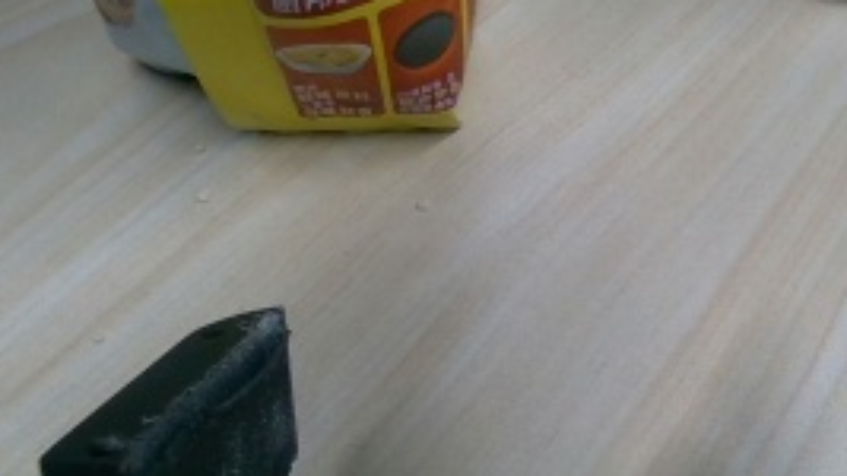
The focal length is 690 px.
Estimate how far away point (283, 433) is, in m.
0.09
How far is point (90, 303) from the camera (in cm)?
12.2
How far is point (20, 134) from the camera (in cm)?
13.8
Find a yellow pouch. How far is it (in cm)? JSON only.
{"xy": [318, 4], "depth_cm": 10.4}
